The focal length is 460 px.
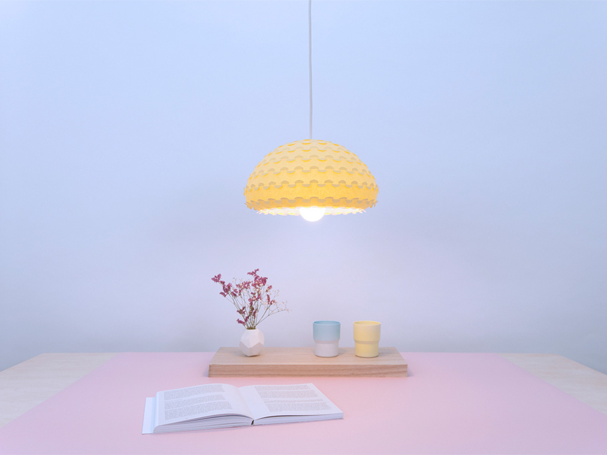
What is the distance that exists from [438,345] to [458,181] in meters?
0.82

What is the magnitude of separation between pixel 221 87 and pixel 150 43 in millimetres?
413

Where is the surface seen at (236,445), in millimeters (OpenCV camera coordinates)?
(-160, 521, 1093)

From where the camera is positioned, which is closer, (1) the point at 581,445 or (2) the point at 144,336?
(1) the point at 581,445

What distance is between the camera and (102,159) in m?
2.24

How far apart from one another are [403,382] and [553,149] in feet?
4.72

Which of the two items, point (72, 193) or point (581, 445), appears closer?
point (581, 445)

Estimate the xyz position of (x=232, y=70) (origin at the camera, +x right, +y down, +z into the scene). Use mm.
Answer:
(-350, -781, 2271)

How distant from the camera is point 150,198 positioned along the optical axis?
2248 millimetres

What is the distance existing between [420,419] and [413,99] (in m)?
1.56

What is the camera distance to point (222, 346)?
85.5 inches

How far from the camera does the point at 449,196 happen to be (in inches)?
88.4

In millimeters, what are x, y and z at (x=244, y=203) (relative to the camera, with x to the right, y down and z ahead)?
(-292, -120, 2255)

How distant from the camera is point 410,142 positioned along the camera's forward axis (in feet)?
7.38

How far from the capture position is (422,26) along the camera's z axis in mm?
2271

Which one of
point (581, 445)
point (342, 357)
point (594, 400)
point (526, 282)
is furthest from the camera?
point (526, 282)

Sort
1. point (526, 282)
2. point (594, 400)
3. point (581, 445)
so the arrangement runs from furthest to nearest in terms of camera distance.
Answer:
point (526, 282) > point (594, 400) > point (581, 445)

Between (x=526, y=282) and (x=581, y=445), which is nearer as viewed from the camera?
(x=581, y=445)

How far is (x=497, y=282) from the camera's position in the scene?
2.23m

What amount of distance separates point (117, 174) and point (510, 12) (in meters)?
2.11

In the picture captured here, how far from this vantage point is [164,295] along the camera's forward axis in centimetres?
224

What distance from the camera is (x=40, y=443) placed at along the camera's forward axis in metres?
1.10

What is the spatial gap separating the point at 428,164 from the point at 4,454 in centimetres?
195
